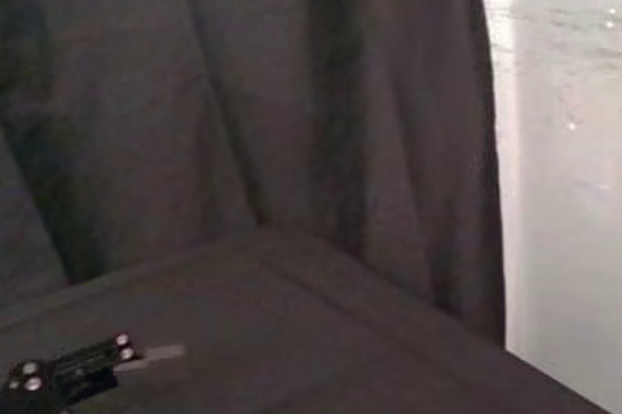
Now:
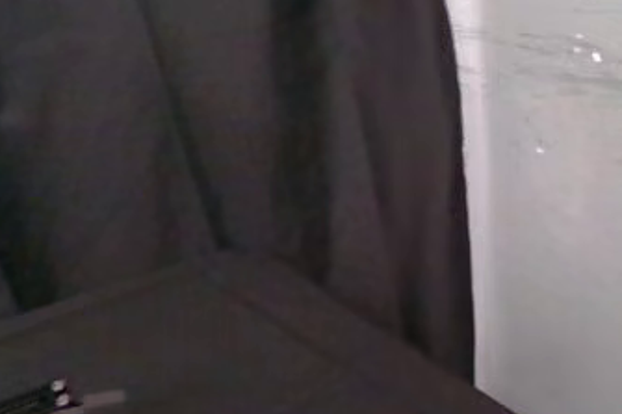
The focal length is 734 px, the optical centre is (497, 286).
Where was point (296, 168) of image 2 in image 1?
[332, 145]
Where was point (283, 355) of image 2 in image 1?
[324, 325]
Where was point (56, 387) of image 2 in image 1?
[120, 341]
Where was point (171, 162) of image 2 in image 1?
[212, 140]
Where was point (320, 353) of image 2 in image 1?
[360, 323]
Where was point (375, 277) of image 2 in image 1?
[410, 253]
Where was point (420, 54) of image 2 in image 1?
[453, 32]
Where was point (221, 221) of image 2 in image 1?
[260, 198]
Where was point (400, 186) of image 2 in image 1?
[433, 163]
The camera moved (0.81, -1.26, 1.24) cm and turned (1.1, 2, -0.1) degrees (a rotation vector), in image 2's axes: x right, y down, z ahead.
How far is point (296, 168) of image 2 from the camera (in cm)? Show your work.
In image 1: (332, 145)
Lens distortion: small
Without the rotation = (332, 145) rotated by (-1.1, -2, 0.1) degrees = (306, 158)
Parallax in x = 306 − 296 = 10 px
Pixels from centre = 306 − 497 = -191 px
Depth = (focal length × move right − pixels from centre × move ahead) / parallax = (734 × 0.81 − (-191) × 1.24) / 10 = (594.54 − (-236.84)) / 10 = 831.38 / 10 = 83.1 cm
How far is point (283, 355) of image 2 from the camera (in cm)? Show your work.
In image 1: (324, 325)
Lens distortion: small
Without the rotation = (324, 325) rotated by (-1.1, -2, 0.1) degrees = (296, 339)
Parallax in y = 339 − 355 = -16 px
Pixels from centre = 339 − 286 = 53 px
Depth = (focal length × move down − pixels from centre × move ahead) / parallax = (734 × (-1.26) − 53 × 1.24) / (-16) = (-924.84 − 65.72) / (-16) = -990.56 / (-16) = 61.9 cm
